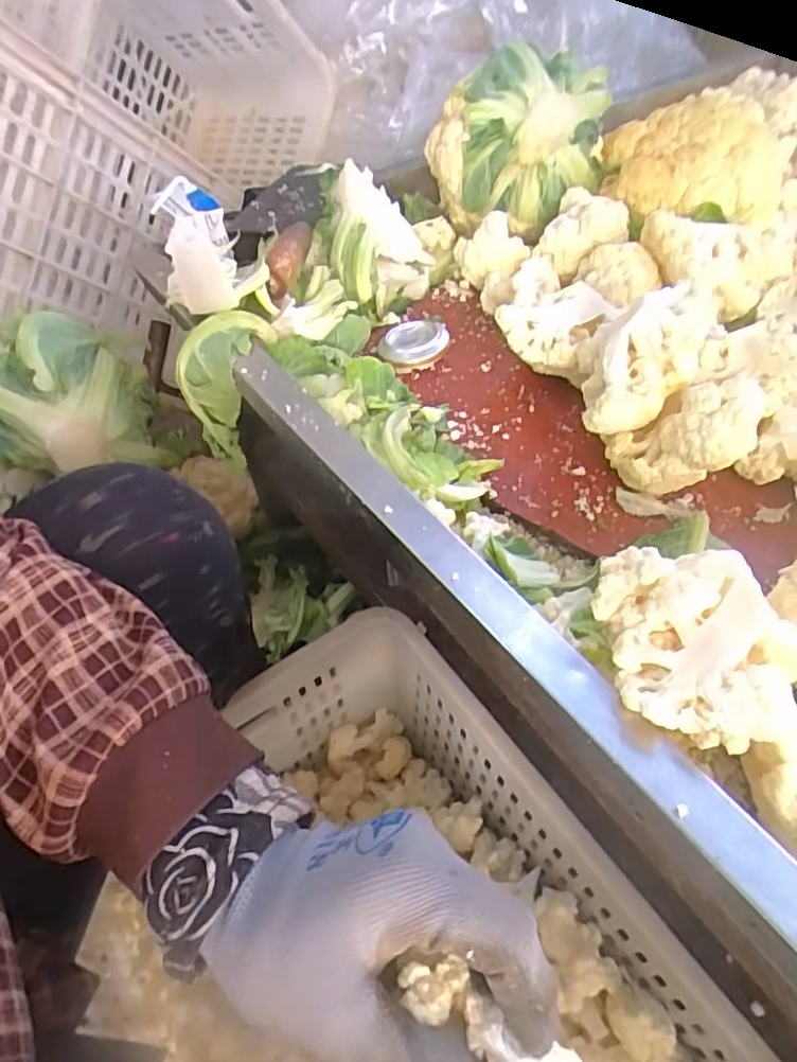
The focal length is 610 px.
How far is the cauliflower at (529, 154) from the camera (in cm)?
58.9
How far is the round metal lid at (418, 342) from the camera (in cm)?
53.9
